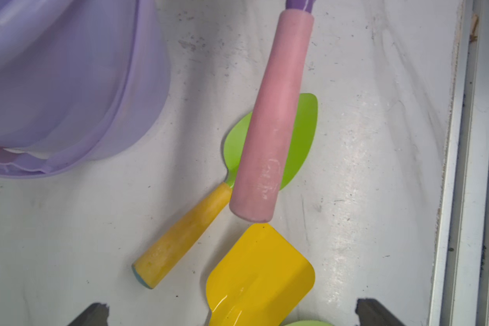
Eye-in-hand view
[request] What's the actual width across the pink handle at pixel [274, 113] (cm)?
[reply] approximately 2.2 cm
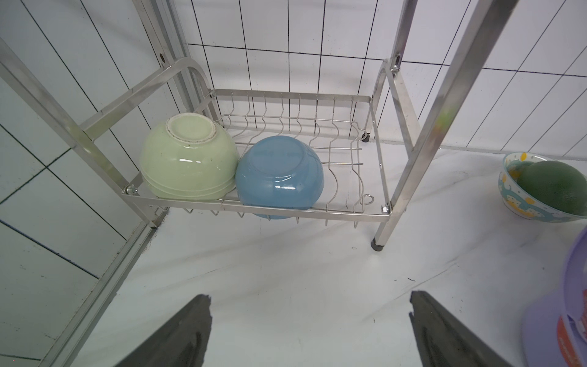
[request] What's the actual width across the blue bowl at pixel [280, 173] (cm)?
[reply] approximately 9.7 cm
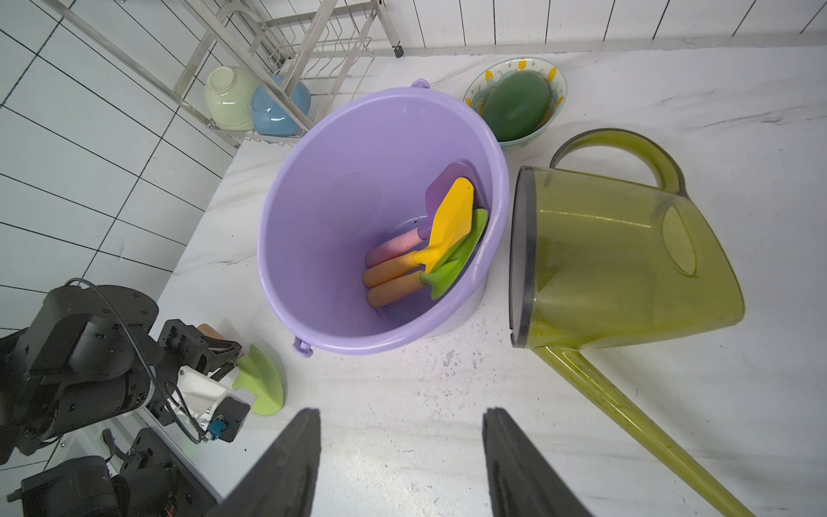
[request] What's the actual width across the lilac bucket at pixel [346, 198] (cm)?
[reply] approximately 20.3 cm
